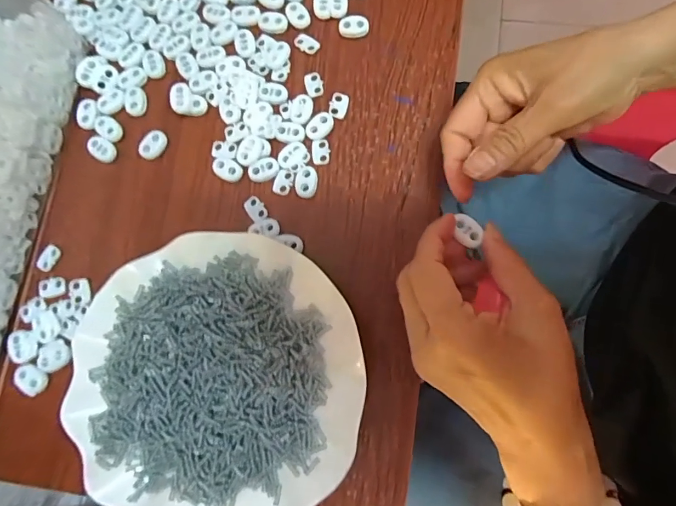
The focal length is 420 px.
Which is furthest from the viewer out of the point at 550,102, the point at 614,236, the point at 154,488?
the point at 614,236

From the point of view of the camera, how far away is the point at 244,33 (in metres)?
0.34

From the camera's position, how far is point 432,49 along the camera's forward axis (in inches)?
12.50

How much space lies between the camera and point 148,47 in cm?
35.1

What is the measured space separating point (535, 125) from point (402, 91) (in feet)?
0.40

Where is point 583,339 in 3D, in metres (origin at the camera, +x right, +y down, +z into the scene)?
(0.226, 0.080, 0.364)

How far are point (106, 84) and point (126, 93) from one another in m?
0.02

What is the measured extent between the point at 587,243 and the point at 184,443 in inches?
14.74

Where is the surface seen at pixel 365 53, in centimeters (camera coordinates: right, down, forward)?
(2.3, -15.1, 32.5)

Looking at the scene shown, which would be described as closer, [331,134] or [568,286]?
[331,134]

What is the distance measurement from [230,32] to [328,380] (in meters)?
0.27

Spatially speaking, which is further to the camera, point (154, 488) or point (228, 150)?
point (228, 150)

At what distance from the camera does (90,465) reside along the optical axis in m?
0.28

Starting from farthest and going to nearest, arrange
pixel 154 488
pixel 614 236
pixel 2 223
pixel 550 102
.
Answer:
pixel 614 236 > pixel 2 223 > pixel 154 488 > pixel 550 102

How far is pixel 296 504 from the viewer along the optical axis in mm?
253

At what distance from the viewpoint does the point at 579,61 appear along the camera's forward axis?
0.22 m

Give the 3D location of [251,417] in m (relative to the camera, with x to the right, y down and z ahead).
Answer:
(-0.052, 0.103, 0.274)

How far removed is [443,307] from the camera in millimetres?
196

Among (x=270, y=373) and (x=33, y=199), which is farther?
(x=33, y=199)

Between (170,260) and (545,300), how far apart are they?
237mm

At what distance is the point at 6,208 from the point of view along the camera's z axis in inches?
12.73

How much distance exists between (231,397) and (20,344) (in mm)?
161

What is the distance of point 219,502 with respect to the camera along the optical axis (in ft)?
0.87
